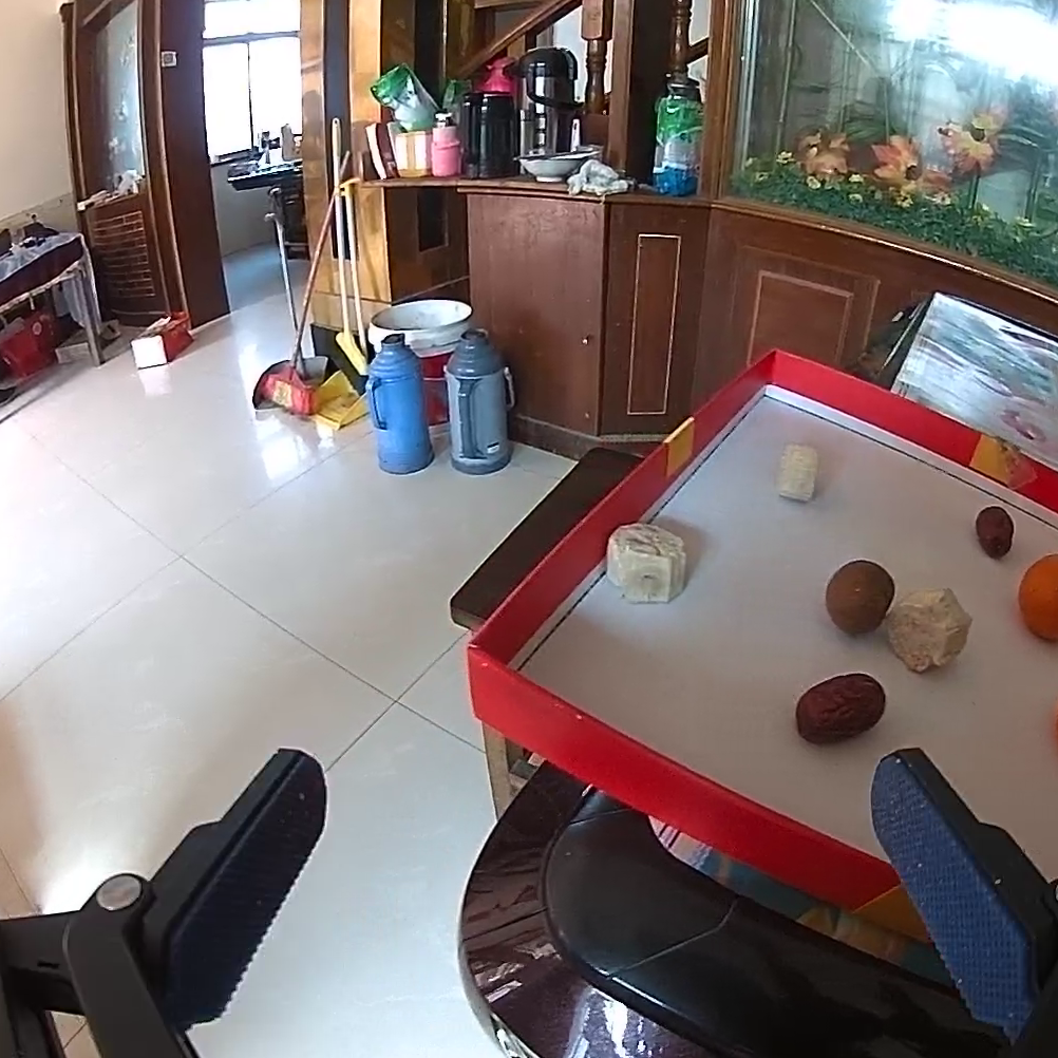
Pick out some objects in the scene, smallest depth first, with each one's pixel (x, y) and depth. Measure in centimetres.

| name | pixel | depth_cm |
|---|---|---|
| brown round nut | [838, 709] | 17.0 |
| brown round nut | [858, 597] | 20.0 |
| brown round nut | [994, 526] | 25.3 |
| blue thermos | [395, 391] | 152.0 |
| blue thermos | [479, 384] | 153.5 |

